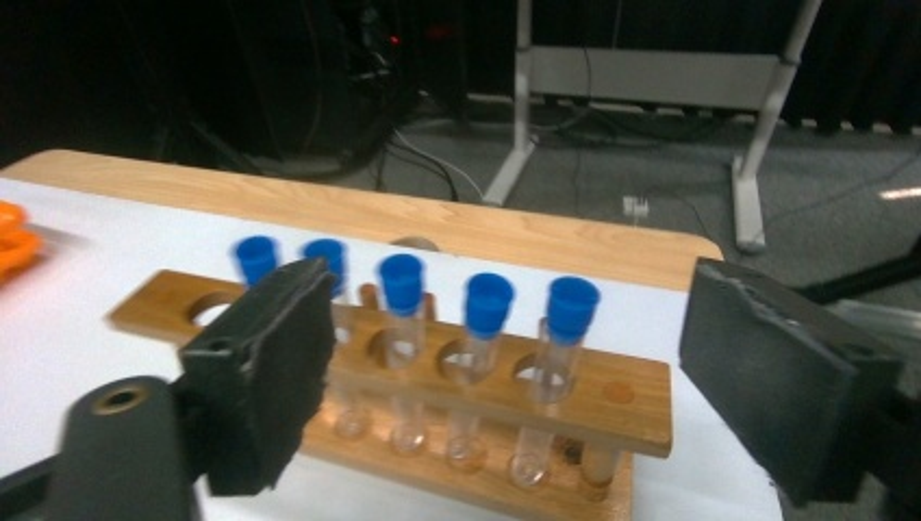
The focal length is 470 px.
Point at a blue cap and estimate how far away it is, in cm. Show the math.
Location: (400, 265)
Edge pixels: (400, 255), (400, 315)
Size in the image = 315 - 255 = 60 px
True size ~ 2.2 cm
Distance = focal length * true size / size in the image = 470 * 2.2 / 60 = 17.2 cm
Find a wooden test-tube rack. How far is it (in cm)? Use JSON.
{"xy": [611, 415], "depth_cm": 16.2}
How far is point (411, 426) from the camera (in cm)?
23.2
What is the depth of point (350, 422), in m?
0.24
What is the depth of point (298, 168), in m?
1.66
